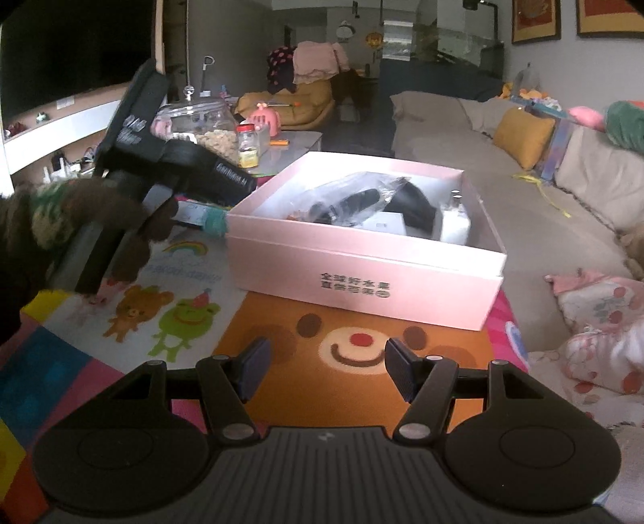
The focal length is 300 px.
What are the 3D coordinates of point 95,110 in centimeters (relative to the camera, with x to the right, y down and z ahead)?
(-172.1, -121.1, 149.1)

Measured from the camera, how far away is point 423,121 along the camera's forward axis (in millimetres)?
1715

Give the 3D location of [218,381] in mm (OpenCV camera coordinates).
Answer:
(-31, 31, 78)

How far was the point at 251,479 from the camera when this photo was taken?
41 millimetres

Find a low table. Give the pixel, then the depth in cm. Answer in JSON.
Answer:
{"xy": [298, 143], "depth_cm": 121.1}

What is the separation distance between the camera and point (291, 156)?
3.394 ft

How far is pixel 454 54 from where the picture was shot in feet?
5.92

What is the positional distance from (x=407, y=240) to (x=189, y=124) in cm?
76.6

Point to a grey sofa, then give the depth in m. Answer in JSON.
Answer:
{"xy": [503, 194], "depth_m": 0.688}

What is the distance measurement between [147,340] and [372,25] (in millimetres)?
5036

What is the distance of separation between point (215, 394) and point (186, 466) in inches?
1.18

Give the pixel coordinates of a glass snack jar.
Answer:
(209, 121)

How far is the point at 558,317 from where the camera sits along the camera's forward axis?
1.037ft

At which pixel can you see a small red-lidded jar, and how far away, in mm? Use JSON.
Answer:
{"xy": [248, 145], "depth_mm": 900}

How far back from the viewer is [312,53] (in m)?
2.09

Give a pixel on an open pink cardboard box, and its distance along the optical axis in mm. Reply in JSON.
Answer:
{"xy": [362, 278], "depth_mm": 204}

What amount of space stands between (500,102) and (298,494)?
6.911 feet

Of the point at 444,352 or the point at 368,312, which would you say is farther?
the point at 368,312

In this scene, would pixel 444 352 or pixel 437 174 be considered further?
pixel 437 174

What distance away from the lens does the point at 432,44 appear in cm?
179.1

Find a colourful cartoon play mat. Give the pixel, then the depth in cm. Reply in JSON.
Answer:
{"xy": [193, 323], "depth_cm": 21.2}

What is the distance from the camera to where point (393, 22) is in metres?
1.71

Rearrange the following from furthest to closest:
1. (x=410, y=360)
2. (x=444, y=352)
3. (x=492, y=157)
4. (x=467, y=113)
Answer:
(x=467, y=113), (x=492, y=157), (x=444, y=352), (x=410, y=360)
